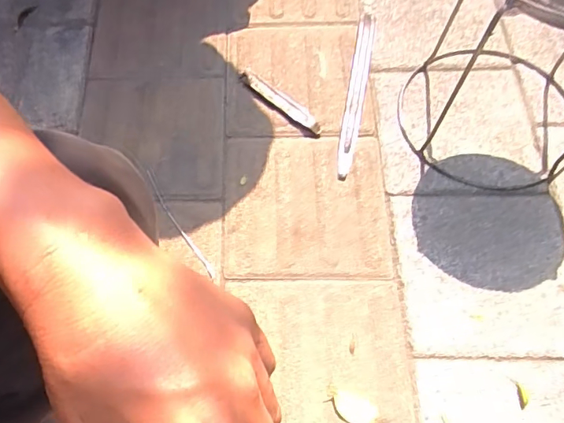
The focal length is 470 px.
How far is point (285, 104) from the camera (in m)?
0.792
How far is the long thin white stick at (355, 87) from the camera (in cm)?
79.3
